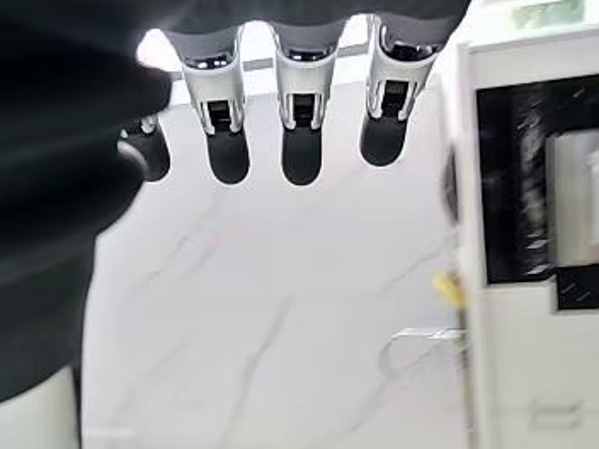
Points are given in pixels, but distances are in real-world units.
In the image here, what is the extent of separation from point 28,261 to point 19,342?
0.010 metres

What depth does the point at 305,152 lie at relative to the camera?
196mm

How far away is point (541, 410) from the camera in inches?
59.64

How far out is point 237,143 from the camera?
195mm

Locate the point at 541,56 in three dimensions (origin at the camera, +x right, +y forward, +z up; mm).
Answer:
(607, 1382, 420)

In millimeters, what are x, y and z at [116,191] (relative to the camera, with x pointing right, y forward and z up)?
(-22, 63, 4)

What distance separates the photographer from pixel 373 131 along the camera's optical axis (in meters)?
0.197

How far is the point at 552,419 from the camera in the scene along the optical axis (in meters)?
1.506

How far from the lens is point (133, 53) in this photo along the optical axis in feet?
0.190

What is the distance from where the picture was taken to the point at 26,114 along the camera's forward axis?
0.047 metres

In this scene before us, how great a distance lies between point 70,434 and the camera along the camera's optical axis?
0.069 m

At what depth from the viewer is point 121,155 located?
6.4 centimetres

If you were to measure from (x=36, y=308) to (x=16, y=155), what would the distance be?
1.8cm

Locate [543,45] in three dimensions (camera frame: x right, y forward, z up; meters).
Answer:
(0.609, 1.377, 0.448)
